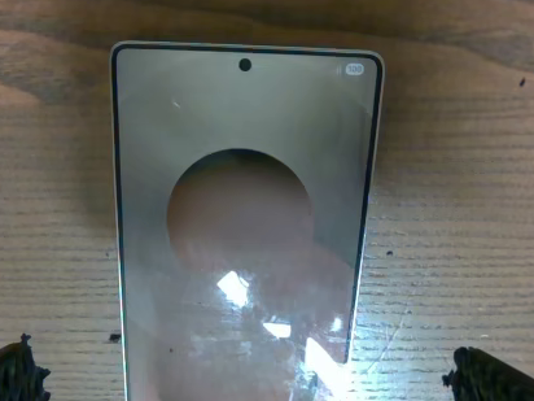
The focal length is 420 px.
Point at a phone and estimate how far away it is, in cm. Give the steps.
Location: (248, 120)
Edges: (119, 248), (362, 248)
Size in the image = 362 − 119 = 243 px
Real size ≈ 7.6 cm
Depth = focal length × real size / size in the image = 420 × 7.6 / 243 = 13.1 cm
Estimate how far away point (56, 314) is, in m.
0.15
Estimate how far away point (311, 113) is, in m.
0.12
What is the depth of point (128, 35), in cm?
12.6
